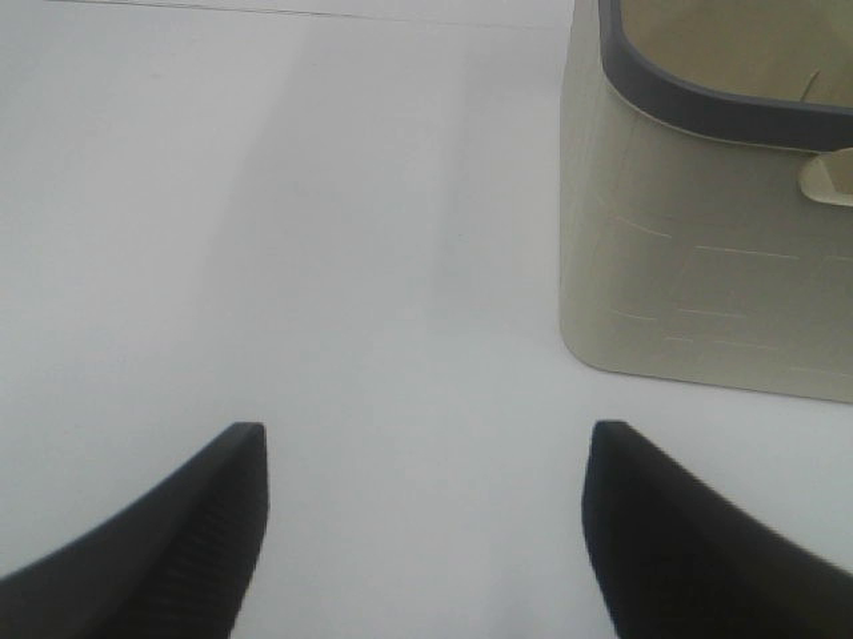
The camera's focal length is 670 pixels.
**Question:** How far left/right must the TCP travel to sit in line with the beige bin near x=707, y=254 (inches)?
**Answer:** right 5.6

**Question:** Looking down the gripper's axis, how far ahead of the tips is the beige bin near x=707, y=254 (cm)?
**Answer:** 21.2

